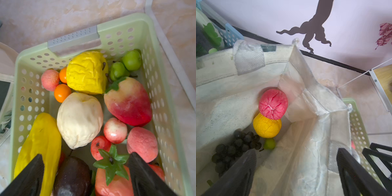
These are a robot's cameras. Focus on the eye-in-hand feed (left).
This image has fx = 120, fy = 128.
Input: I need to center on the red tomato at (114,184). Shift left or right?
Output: right
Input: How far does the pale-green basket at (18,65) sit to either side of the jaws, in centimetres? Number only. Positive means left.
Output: +11.0
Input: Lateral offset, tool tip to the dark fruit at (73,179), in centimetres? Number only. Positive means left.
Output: +1.5
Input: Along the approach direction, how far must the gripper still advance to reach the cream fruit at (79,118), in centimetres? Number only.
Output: 7.2
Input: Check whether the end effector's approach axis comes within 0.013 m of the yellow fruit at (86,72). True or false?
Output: False.
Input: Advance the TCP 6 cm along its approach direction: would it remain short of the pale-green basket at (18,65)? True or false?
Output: True.
